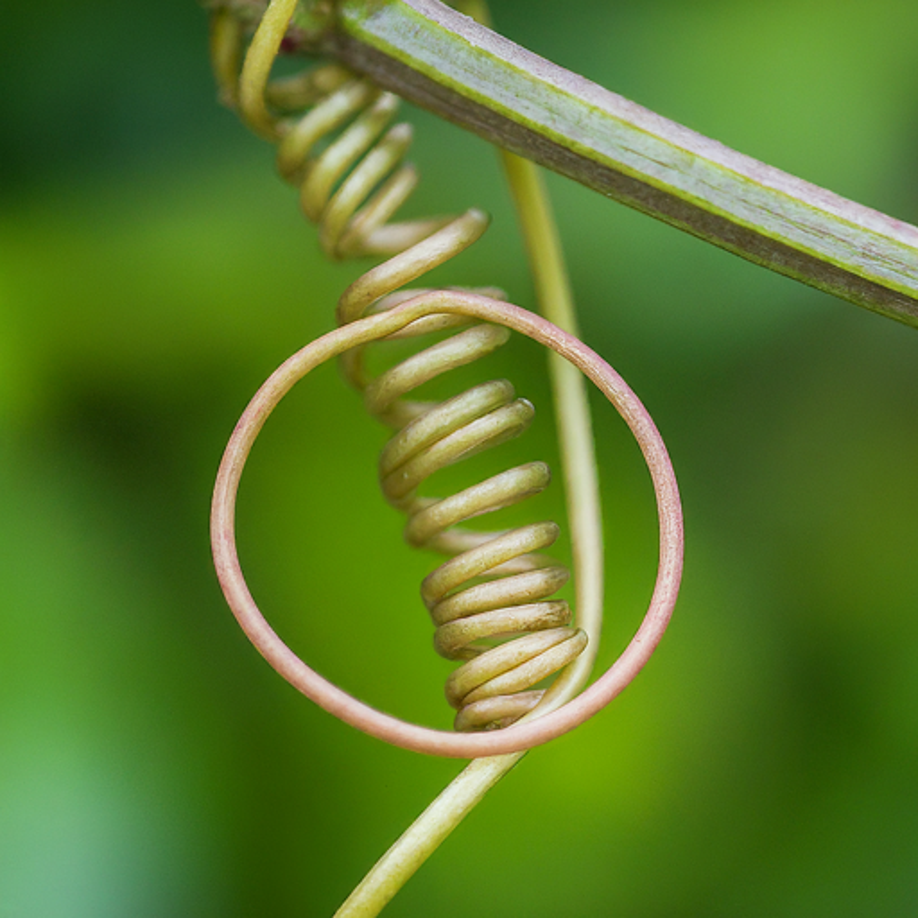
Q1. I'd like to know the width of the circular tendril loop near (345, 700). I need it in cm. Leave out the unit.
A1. 2.4

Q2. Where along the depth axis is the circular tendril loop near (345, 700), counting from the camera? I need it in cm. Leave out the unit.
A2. 7.2

